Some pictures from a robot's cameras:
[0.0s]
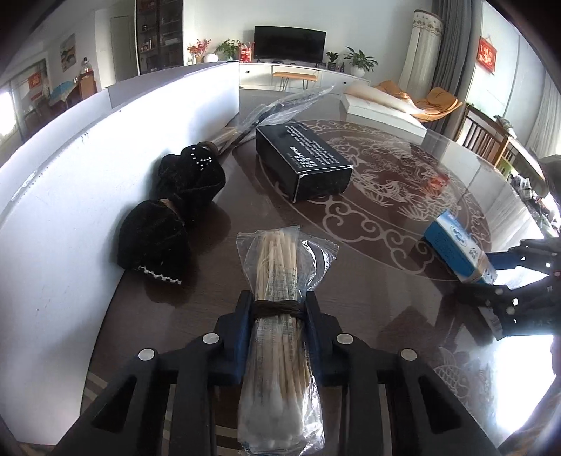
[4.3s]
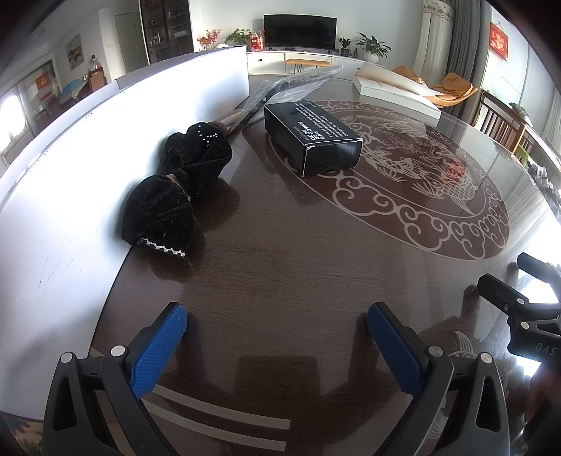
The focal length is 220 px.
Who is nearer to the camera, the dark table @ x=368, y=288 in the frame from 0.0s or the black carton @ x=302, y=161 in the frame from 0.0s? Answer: dark table
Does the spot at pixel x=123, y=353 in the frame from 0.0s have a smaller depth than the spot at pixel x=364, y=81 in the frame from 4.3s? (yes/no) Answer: yes
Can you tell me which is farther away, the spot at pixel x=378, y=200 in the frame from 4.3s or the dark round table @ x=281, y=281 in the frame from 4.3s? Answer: spot at pixel x=378, y=200 in the frame from 4.3s
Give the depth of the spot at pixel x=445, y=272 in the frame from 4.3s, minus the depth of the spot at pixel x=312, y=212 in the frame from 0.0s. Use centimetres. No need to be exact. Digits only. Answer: -6
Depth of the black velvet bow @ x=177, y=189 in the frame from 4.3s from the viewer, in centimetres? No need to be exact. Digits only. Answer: 13
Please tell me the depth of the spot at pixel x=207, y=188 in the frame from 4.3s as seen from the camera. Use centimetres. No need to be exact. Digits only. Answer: 15
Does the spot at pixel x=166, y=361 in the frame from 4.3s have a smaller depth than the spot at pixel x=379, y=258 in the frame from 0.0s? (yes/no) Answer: yes
